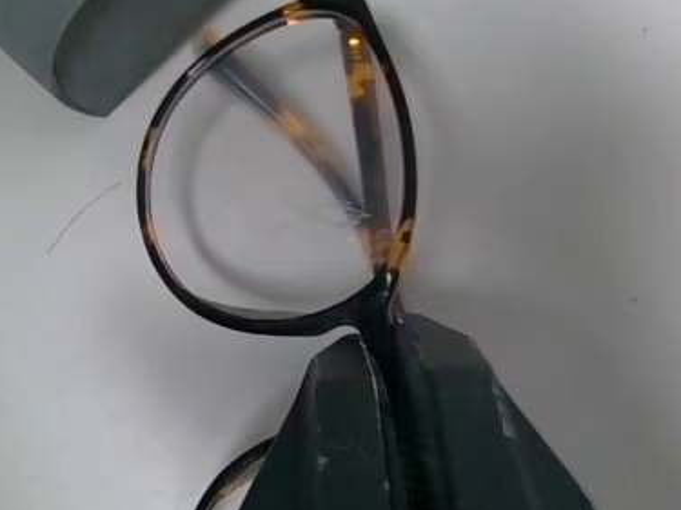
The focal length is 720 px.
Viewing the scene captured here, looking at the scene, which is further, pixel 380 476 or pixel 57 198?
pixel 57 198

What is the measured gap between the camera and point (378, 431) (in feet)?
0.230

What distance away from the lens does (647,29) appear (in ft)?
0.452

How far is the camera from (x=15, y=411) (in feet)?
0.393

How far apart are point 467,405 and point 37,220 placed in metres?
0.092

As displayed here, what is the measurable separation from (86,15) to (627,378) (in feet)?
0.346

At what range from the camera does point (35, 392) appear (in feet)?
0.396

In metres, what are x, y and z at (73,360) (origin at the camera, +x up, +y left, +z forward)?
(-0.018, 0.046, 0.122)

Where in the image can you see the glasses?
(284, 187)

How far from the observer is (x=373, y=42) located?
12.8 cm

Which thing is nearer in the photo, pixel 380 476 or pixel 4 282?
pixel 380 476

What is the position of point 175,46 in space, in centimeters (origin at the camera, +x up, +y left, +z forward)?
(3.9, 3.1, 13.6)

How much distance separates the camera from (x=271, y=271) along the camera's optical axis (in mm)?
123

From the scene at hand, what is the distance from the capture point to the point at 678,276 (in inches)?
4.73

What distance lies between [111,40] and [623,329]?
99 millimetres

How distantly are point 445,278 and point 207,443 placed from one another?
48 mm

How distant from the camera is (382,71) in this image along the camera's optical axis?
0.128 metres
